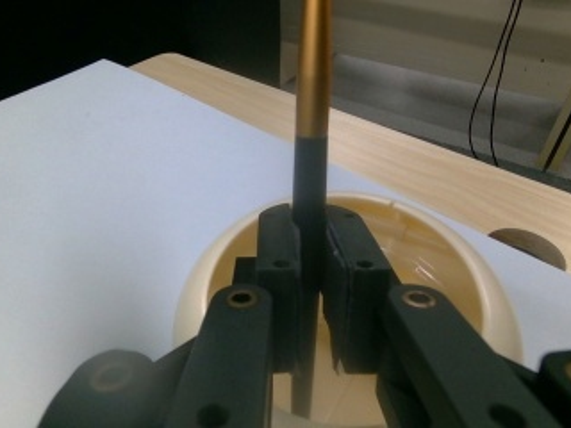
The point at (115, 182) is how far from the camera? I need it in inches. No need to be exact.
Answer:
Roughly 13 in
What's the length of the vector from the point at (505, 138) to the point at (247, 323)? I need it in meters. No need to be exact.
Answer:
Roughly 1.53 m
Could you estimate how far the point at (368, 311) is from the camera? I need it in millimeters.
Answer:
Roughly 76 mm
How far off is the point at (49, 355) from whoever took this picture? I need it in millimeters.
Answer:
Roughly 210 mm
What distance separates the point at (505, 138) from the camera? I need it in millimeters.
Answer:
Roughly 1357 mm
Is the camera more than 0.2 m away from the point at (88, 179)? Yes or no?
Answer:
Yes
